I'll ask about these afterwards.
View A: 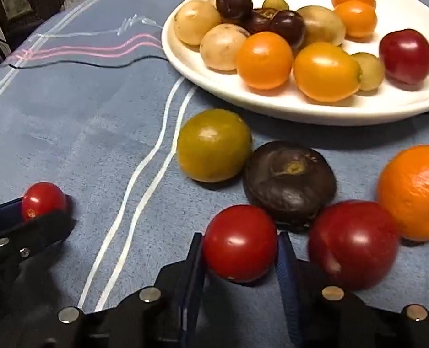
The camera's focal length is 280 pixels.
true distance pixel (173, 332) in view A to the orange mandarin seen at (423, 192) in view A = 103 mm.
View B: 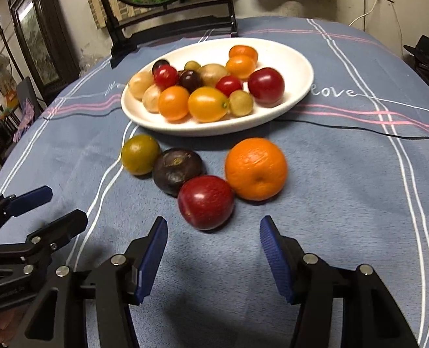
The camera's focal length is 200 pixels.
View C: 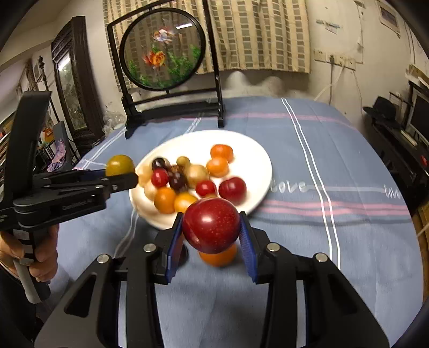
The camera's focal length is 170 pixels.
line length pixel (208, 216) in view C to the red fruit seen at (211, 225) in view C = 6 mm.
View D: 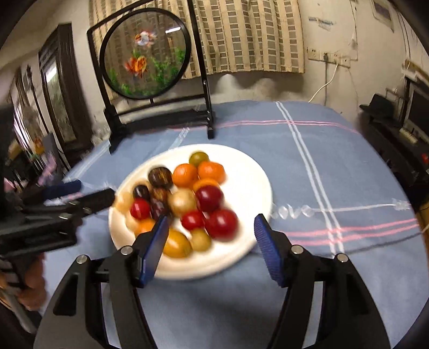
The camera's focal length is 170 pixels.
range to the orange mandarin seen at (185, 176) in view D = 258 mm.
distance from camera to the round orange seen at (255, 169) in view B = 127 mm.
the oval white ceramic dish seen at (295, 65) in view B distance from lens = 228 mm.
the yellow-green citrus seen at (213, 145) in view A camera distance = 133 mm.
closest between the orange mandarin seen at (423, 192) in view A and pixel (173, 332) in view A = Pixel (173, 332) in view A.
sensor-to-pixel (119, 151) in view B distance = 217 mm.
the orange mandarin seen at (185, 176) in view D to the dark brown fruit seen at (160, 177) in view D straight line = 47 mm.
